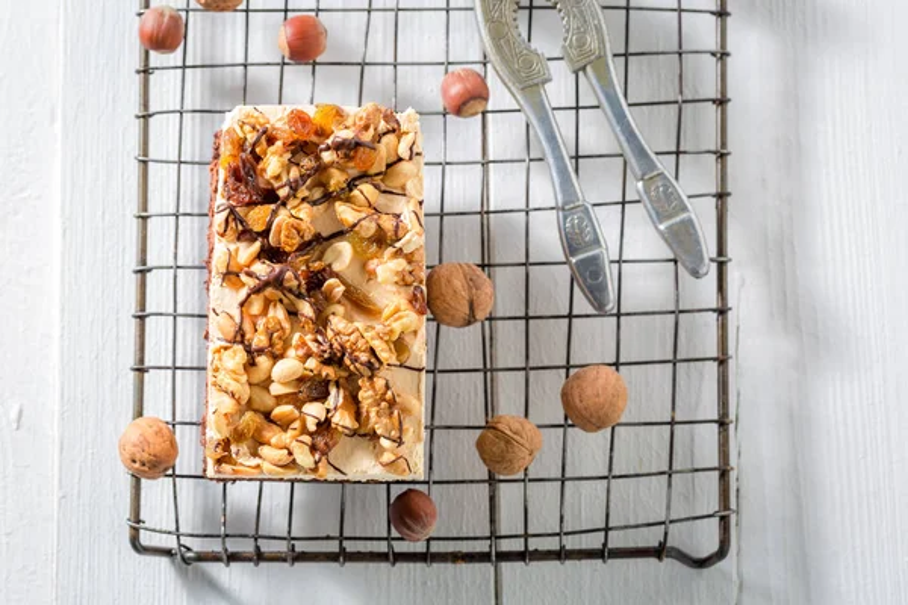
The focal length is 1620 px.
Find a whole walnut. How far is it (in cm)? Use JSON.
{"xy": [459, 294], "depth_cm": 86.9}
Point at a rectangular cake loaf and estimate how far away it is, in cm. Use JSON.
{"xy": [315, 297], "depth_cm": 84.3}
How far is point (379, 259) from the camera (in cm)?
84.8
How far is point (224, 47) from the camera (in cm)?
95.3
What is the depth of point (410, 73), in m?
0.95
